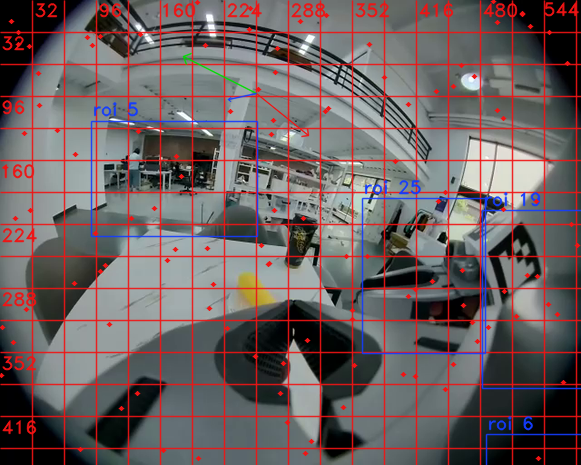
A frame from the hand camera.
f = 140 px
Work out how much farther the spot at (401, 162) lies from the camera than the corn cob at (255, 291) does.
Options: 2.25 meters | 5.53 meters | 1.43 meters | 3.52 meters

2.25 meters

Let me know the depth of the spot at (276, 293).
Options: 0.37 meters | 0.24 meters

0.37 meters

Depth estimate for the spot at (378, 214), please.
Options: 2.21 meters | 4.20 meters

4.20 meters

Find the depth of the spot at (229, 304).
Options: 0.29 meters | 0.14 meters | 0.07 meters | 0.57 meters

0.29 meters

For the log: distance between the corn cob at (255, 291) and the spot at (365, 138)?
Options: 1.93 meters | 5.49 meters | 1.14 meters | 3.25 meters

3.25 meters

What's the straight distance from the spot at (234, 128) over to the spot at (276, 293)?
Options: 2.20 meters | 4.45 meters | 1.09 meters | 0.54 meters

2.20 meters

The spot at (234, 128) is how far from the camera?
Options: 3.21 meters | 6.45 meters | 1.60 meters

1.60 meters

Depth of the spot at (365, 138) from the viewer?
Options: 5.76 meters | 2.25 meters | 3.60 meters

2.25 meters

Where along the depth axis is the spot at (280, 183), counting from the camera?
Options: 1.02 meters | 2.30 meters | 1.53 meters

2.30 meters

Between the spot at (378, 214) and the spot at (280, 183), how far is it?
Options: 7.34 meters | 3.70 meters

3.70 meters

